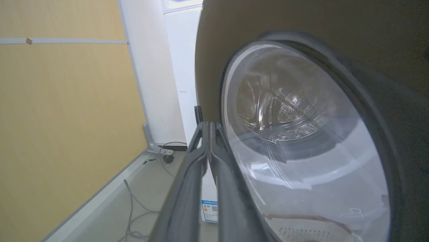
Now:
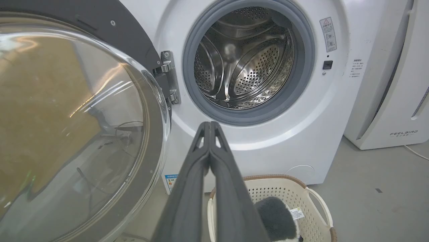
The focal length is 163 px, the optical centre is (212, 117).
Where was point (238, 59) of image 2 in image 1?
[281, 87]
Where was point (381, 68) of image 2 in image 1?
out of view
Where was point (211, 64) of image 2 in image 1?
[252, 93]
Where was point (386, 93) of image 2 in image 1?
out of view
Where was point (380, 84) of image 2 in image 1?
out of view
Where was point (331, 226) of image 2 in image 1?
out of view
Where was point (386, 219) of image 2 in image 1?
out of view
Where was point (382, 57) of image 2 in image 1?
out of view
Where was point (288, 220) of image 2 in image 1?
out of view
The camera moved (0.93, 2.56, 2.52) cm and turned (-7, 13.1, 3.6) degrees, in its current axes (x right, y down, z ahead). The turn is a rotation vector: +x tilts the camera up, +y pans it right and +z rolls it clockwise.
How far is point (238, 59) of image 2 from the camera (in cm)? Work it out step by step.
In image 1: (281, 87)
Lens distortion: small
With the camera's turn undone = (281, 87) rotated by (7, -13.1, -3.6) degrees = (239, 65)
Shift in y = 65 - 59 = 6 px, too small to triangulate
Depth by eye ≈ 75.5 cm
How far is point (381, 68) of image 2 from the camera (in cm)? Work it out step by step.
In image 1: out of view, so can't triangulate
Depth by eye ≈ 60.5 cm
